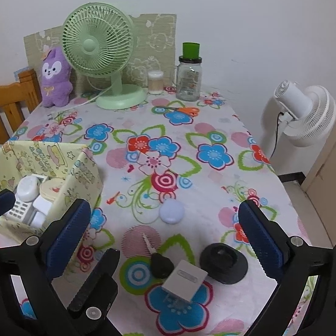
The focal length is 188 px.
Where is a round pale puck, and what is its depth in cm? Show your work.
Location: (172, 212)
Endpoints: (160, 205), (183, 218)
Apparent size = √((183 - 160)² + (218 - 205)²) = 26 px
Real size ≈ 4.1 cm
Distance = focal length · real size / apparent size = 188 · 4.1 / 26 = 29.6 cm
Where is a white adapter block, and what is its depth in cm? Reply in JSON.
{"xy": [184, 279], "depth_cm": 18.4}
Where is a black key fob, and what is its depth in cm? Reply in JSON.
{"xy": [161, 265], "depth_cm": 21.4}
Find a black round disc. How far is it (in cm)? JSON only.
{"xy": [224, 266], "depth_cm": 20.2}
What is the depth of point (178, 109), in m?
0.54
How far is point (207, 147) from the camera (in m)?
0.41
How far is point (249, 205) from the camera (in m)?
0.10
